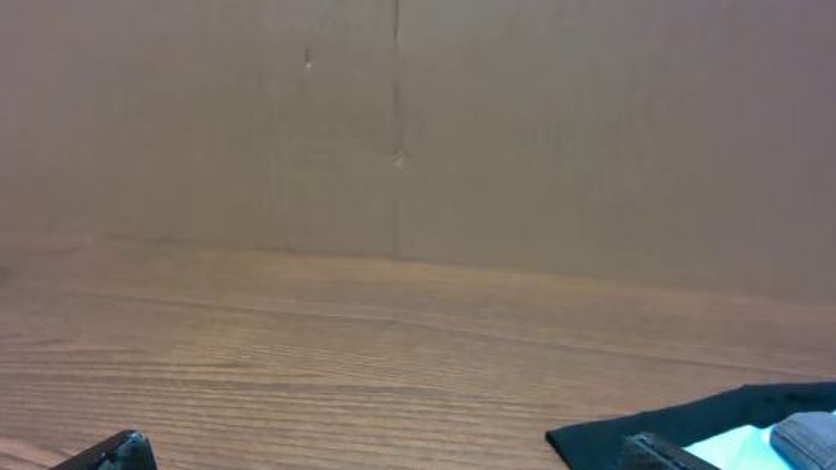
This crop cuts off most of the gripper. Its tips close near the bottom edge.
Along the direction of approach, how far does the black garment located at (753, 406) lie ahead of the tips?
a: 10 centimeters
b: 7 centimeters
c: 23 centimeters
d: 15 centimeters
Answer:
c
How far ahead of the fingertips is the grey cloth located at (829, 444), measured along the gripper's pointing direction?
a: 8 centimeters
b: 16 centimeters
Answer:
b
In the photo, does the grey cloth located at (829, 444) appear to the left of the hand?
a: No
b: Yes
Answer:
a
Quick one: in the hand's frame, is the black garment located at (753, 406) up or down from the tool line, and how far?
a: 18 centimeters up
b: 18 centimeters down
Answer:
b
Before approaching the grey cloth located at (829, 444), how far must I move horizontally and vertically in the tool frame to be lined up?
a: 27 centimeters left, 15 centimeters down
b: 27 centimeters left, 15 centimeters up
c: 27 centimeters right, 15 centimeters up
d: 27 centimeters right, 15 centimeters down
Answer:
d
